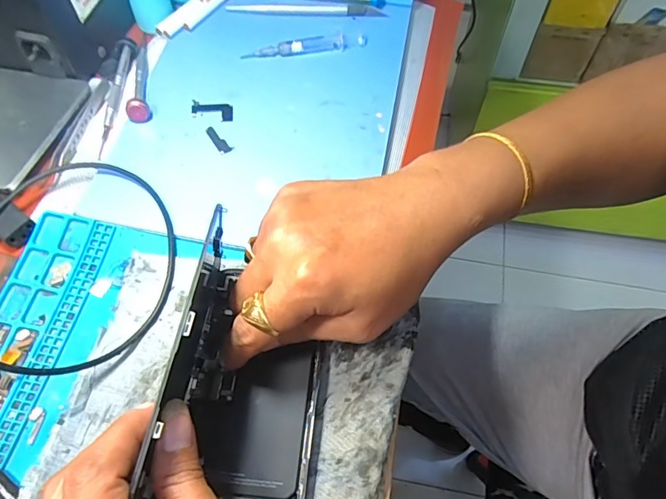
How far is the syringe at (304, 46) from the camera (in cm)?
41.3
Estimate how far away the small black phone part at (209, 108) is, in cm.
38.2
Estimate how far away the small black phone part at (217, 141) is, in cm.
36.8
